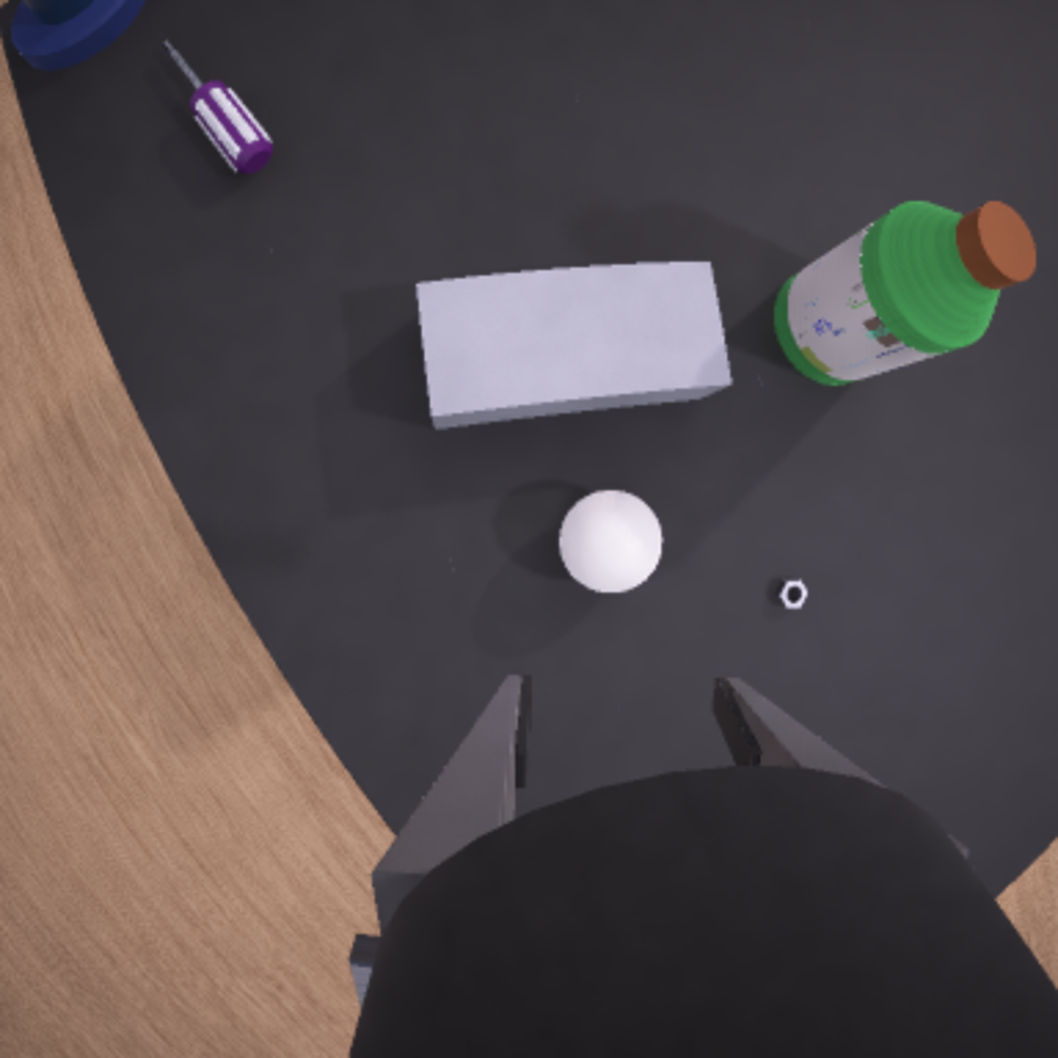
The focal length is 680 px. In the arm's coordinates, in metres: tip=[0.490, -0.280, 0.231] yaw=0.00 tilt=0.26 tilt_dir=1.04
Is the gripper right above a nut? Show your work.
Nut: at (783, 593)
Where the gripper would land: (549, 611)
Gap right in the image ≈ 0.112 m
Gap up in the image ≈ 0.010 m
Image right, in the arm's axes = (cos(yaw), sin(yaw)) = (cos(0.00), sin(0.00)) = (1.000, 0.000)
Image up, in the arm's axes = (-sin(yaw), cos(yaw)) = (0.000, 1.000)
Move = gap right × image right + gap up × image up = 0.112 × (1.000, 0.000) + 0.010 × (0.000, 1.000) = (0.112, 0.010) m
New position = tip + move = (0.490, -0.280) + (0.112, 0.010) = (0.602, -0.270) m
Distance to move = √(0.112² + 0.010²) = 0.112 m
Lined up (within 0.02 m)? 0.112 ≥ 0.02, so no
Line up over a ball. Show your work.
Ball: at (610, 541)
Where the gripper would land: (549, 611)
Gap right in the image ≈ 0.017 m
Gap up in the image ≈ 0.034 m
Image right, in the arm's axes = (cos(yaw), sin(yaw)) = (cos(0.00), sin(0.00)) = (1.000, 0.000)
Image up, in the arm's axes = (-sin(yaw), cos(yaw)) = (0.000, 1.000)
Move = gap right × image right + gap up × image up = 0.017 × (1.000, 0.000) + 0.034 × (0.000, 1.000) = (0.017, 0.034) m
New position = tip + move = (0.490, -0.280) + (0.017, 0.034) = (0.507, -0.246) m
Distance to move = √(0.017² + 0.034²) = 0.038 m
Lined up already (within 0.02 m)? 0.038 ≥ 0.02, so no
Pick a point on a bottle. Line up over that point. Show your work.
Bottle: at (902, 290)
Where the gripper would land: (549, 611)
Gap right in the image ≈ 0.115 m
Gap up in the image ≈ 0.131 m
Image right, in the arm's axes = (cos(yaw), sin(yaw)) = (cos(0.00), sin(0.00)) = (1.000, 0.000)
Image up, in the arm's axes = (-sin(yaw), cos(yaw)) = (0.000, 1.000)
Move = gap right × image right + gap up × image up = 0.115 × (1.000, 0.000) + 0.131 × (0.000, 1.000) = (0.115, 0.131) m
New position = tip + move = (0.490, -0.280) + (0.115, 0.131) = (0.605, -0.149) m
Distance to move = √(0.115² + 0.131²) = 0.174 m
Lined up already (within 0.02 m)? 0.174 ≥ 0.02, so no
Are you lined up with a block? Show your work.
Block: at (571, 340)
Where the gripper would land: (549, 611)
Gap right in the image ≈ 0.000 m
Gap up in the image ≈ 0.113 m
Image right, in the arm's axes = (cos(yaw), sin(yaw)) = (cos(0.00), sin(0.00)) = (1.000, 0.000)
Image up, in the arm's axes = (-sin(yaw), cos(yaw)) = (0.000, 1.000)
Move = gap right × image right + gap up × image up = 0.000 × (1.000, 0.000) + 0.113 × (0.000, 1.000) = (0.000, 0.113) m
New position = tip + move = (0.490, -0.280) + (0.000, 0.113) = (0.490, -0.167) m
Distance to move = √(0.000² + 0.113²) = 0.113 m
Lined up (within 0.02 m)? 0.113 ≥ 0.02, so no
